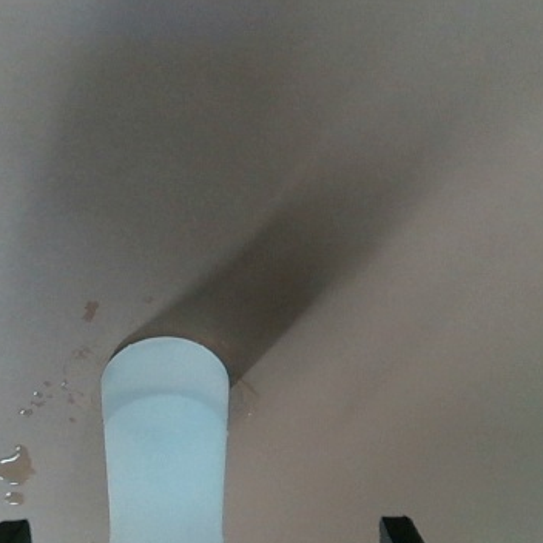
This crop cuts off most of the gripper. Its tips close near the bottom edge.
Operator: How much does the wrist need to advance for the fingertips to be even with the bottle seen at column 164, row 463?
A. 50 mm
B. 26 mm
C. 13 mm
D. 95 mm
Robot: D
